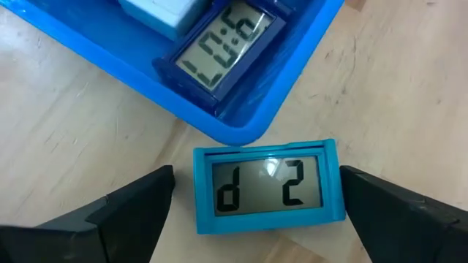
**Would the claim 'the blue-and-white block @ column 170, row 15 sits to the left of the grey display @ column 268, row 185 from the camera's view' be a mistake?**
no

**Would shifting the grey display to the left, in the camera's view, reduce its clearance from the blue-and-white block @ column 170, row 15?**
yes

